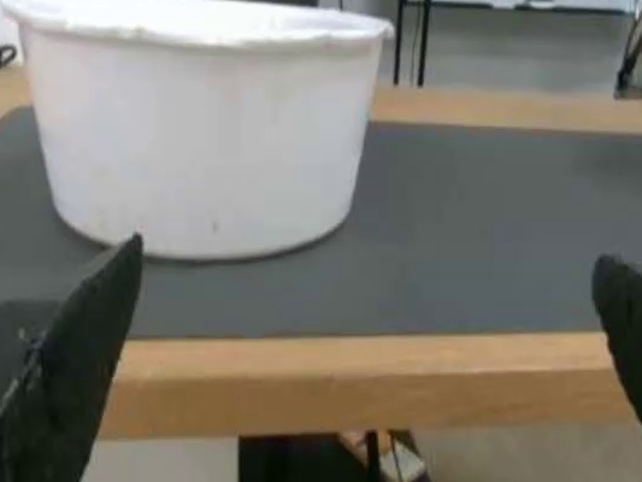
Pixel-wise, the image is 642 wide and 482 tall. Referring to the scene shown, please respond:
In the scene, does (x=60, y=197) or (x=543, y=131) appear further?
(x=543, y=131)

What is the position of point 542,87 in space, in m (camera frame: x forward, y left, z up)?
(3.240, -1.225, 0.633)

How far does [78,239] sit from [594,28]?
339.0 centimetres

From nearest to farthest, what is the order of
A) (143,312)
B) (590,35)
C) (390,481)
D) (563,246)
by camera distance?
(143,312) → (563,246) → (390,481) → (590,35)

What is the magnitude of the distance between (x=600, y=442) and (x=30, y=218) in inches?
64.09

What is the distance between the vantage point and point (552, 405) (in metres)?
0.28

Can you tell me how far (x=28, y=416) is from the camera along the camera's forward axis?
8.6 cm

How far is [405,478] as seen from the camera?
4.195 feet

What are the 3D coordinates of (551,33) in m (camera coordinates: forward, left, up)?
(3.159, -1.237, 0.834)

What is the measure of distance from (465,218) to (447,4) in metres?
2.65

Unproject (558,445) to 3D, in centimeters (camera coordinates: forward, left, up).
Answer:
(157.5, -65.0, -41.8)

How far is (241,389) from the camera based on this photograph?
0.834 ft

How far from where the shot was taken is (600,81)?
327.4cm

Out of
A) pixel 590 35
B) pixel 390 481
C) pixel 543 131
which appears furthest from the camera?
pixel 590 35

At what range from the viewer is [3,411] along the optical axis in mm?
80

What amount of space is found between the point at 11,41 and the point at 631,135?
32.02 inches

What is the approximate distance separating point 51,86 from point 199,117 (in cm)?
7.9

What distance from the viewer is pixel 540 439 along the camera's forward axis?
5.208ft

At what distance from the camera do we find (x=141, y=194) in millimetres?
300

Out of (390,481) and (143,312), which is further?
(390,481)

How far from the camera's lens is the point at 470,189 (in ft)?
1.55

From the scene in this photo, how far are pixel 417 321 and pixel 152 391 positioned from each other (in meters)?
0.13

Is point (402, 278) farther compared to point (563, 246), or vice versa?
point (563, 246)
